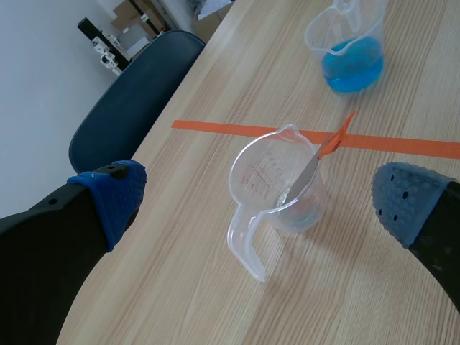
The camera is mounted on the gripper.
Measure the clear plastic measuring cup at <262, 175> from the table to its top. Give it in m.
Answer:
It's 0.088 metres tall.
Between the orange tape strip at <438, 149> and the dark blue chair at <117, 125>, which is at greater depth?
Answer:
I'd go with the dark blue chair.
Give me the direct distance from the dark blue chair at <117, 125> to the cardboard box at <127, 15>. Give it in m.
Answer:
Roughly 1.903 metres in a straight line.
